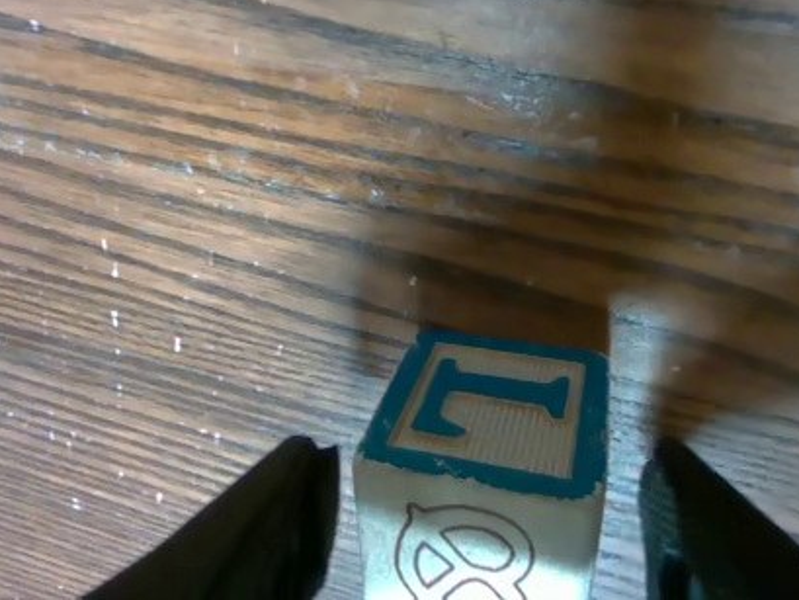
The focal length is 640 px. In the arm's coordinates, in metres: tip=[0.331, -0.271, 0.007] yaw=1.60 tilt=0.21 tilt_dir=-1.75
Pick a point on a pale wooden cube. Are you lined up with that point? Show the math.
Pale wooden cube: pixel (479, 464)
Going straight down, the gripper lands at: (460, 474)
Offset right in the picture ≈ 0.004 m
Offset up in the picture ≈ 0.016 m
Picture right, in the arm's axes = (cos(yaw), sin(yaw)) = (cos(1.60), sin(1.60)) = (-0.029, 1.000)
Picture up, in the arm's axes = (-sin(yaw), cos(yaw)) = (-1.000, -0.029)
Move = offset right × picture right + offset up × picture up = 0.004 × (-0.029, 1.000) + 0.016 × (-1.000, -0.029) = (-0.016, 0.004) m
New position = tip + move = (0.331, -0.271) + (-0.016, 0.004) = (0.315, -0.267) m
Distance to move = √((-0.016)² + 0.004²) = 0.016 m
Lined up (within 0.02 m)? 0.016 < 0.02, so yes
